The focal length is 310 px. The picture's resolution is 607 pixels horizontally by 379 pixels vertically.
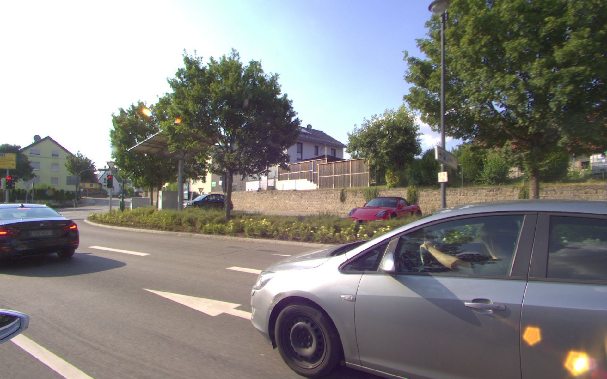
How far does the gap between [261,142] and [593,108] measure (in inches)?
389

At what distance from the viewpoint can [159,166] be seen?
2158 centimetres

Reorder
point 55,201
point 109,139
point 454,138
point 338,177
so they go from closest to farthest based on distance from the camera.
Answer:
1. point 454,138
2. point 109,139
3. point 338,177
4. point 55,201

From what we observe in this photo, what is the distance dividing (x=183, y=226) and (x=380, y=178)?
2119 centimetres

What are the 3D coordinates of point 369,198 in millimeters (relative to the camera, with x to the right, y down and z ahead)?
(5137, 226, 24369)

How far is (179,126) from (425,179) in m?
16.7

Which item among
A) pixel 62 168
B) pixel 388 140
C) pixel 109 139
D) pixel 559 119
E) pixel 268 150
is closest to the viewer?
pixel 559 119

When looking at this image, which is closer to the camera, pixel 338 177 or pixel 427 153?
pixel 427 153

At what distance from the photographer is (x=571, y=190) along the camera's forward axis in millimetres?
15413

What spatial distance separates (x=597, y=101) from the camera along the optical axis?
7053 mm

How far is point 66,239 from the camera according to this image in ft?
23.9

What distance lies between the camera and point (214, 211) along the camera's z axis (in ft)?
55.4

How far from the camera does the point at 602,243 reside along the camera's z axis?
5.88 ft

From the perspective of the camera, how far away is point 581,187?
15.2 metres

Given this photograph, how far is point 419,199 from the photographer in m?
21.4

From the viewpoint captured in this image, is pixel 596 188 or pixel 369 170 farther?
pixel 369 170

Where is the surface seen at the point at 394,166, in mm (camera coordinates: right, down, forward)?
(7339, -2251, 25300)

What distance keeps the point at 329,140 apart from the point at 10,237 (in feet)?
140

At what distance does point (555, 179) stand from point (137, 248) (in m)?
20.7

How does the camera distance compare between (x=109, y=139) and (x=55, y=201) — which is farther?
(x=55, y=201)

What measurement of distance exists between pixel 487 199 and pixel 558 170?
372 cm

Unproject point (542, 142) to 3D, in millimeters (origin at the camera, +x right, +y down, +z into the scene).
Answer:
(7197, -1518, 9370)

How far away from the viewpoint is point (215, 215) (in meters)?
14.9
